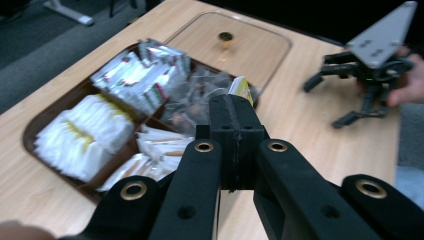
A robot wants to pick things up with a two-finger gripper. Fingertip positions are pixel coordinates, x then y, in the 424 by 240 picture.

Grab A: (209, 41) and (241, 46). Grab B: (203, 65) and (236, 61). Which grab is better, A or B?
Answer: A

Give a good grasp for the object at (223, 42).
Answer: [[215, 37], [237, 55]]

